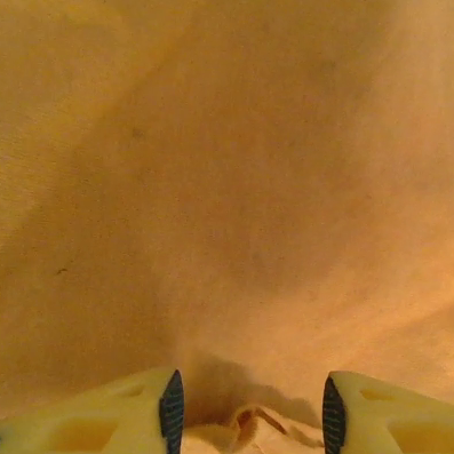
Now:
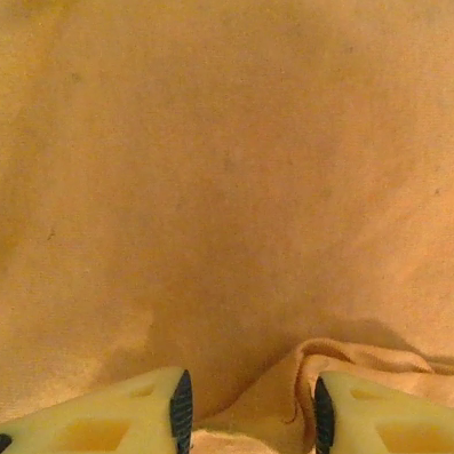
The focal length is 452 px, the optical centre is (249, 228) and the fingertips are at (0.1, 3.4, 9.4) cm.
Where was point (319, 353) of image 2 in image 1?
[262, 417]
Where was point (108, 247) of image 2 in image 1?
[111, 293]
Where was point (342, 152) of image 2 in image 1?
[332, 268]
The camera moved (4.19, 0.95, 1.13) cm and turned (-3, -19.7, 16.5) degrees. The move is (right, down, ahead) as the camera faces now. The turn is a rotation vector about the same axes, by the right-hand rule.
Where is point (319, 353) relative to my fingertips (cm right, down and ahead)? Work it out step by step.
In image 1: (262, 417)
Lens distortion: small
Corrected for the turn = (262, 417) rotated by (3, 19.7, -16.5) degrees = (477, 370)
Disparity in x = 477 − 319 = 158 px
Pixels from centre = 477 − 249 = 228 px
Depth = (focal length × move right − pixels from centre × move ahead) ÷ disparity = (452 × 4.19 − 228 × 1.13) ÷ 158 = (1893.88 − 257.64) ÷ 158 = 1636.24 ÷ 158 = 10.4 cm
Right of the camera = (x − centre x) × depth ÷ focal length = (319 − 249) × 10.4 ÷ 452 = 1.6 cm
Down from the camera = (y − centre y) × depth ÷ focal length = (353 − 228) × 10.4 ÷ 452 = 2.9 cm
Offset = (right, down, depth) − fingertips = (1.6, 2.9, 10.4) − (0.1, 3.4, 9.4) = (1.5, -0.5, 1.0) cm
Is that point where the fingertips would close? maybe
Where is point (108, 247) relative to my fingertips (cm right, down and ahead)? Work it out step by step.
In image 1: (111, 293)
Lens distortion: small
Corrected for the turn = (111, 293) rotated by (3, 19.7, -16.5) degrees = (288, 280)
Disparity in x = 288 − 108 = 180 px
Pixels from centre = 288 − 249 = 39 px
Depth = (focal length × move right − pixels from centre × move ahead) ÷ disparity = (452 × 4.19 − 39 × 1.13) ÷ 180 = (1893.88 − 44.07) ÷ 180 = 1849.81 ÷ 180 = 10.3 cm
Right of the camera = (x − centre x) × depth ÷ focal length = (108 − 249) × 10.3 ÷ 452 = -3.2 cm
Down from the camera = (y − centre y) × depth ÷ focal length = (247 − 228) × 10.3 ÷ 452 = 0.4 cm
Offset = (right, down, depth) − fingertips = (-3.2, 0.4, 10.3) − (0.1, 3.4, 9.4) = (-3.3, -3.0, 0.9) cm
Is that point where the fingertips would close? no
